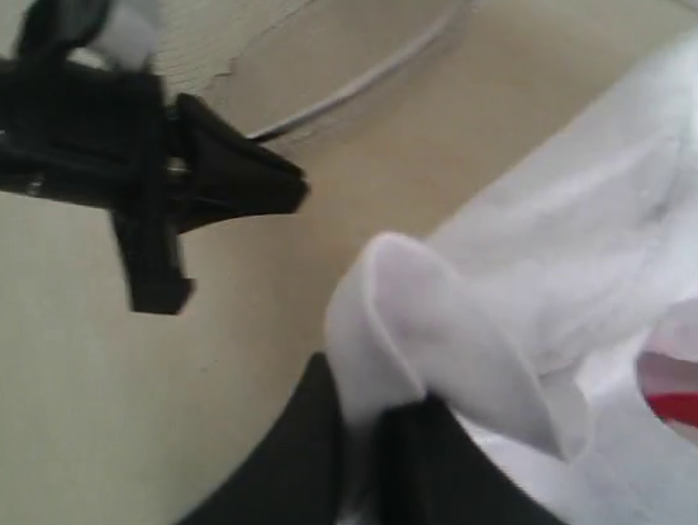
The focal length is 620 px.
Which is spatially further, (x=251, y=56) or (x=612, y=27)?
(x=251, y=56)

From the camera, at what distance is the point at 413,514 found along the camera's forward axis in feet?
0.229

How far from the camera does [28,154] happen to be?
0.743 ft

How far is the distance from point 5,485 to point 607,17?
0.452m

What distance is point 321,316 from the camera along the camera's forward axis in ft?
1.147

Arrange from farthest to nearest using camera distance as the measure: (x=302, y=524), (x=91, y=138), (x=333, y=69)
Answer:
1. (x=333, y=69)
2. (x=91, y=138)
3. (x=302, y=524)

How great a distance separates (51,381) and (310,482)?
37.0cm

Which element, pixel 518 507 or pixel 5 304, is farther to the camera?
pixel 5 304

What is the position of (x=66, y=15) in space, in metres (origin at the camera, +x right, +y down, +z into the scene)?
(-0.095, -0.083, 0.211)

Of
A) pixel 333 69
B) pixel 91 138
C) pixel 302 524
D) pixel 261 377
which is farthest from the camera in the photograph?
pixel 333 69

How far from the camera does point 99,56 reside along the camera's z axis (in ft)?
0.717

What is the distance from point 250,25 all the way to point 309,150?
0.155m

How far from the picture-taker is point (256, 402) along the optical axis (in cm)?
33.8

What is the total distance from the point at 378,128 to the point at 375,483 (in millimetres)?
331

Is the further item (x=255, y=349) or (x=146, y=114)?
(x=255, y=349)

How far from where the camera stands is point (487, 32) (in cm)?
41.1

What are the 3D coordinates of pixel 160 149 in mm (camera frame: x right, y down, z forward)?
(-75, -45, 250)

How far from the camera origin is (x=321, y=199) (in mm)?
390

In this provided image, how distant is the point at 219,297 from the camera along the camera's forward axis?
380 millimetres

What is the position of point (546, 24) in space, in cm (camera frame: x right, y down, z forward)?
(12.8, -15.4, 39.6)

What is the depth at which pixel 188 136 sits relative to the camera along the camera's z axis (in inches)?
10.38

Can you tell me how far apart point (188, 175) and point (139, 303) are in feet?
0.190

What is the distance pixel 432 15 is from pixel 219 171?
0.794 feet
